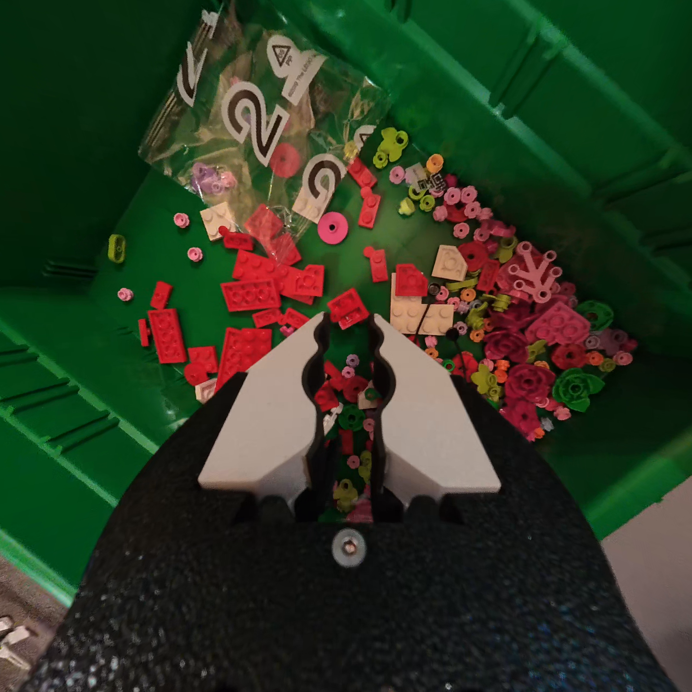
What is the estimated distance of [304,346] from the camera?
0.108 m

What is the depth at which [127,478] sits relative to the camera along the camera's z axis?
11.9 cm

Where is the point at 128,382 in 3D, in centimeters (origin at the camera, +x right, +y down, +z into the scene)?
(-11.4, 1.9, 15.2)

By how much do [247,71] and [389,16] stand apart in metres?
0.068

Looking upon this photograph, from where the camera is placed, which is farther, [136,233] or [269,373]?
[136,233]

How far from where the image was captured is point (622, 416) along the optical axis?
0.135 metres

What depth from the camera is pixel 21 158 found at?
0.117 meters

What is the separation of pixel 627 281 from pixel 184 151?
0.210m

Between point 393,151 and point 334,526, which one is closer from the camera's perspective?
point 334,526

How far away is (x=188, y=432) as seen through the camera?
75mm

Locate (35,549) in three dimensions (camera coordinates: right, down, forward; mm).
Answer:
(-96, 63, 89)

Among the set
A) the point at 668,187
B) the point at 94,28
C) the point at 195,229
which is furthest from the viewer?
the point at 195,229

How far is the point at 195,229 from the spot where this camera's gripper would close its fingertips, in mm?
100

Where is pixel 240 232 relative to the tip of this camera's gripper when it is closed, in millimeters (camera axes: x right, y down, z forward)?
(-57, -46, 5)

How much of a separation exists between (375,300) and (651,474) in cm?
13.7

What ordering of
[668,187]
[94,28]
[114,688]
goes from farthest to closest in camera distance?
[94,28] > [668,187] > [114,688]

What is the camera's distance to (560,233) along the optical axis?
123 mm

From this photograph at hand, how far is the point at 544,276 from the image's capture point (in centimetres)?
14.1

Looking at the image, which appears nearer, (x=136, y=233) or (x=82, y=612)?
(x=82, y=612)

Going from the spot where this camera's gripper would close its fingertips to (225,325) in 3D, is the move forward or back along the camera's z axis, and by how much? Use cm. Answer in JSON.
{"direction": "forward", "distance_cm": 2.0}

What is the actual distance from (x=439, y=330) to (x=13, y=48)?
19.1 centimetres

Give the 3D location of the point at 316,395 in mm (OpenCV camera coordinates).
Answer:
(-16, 28, 163)

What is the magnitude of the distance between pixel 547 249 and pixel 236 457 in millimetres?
157

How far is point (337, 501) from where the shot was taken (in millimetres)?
179

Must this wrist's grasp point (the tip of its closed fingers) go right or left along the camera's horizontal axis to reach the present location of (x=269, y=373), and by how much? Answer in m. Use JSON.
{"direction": "left", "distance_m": 0.025}

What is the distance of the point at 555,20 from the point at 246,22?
12.8cm

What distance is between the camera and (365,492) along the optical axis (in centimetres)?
17.9
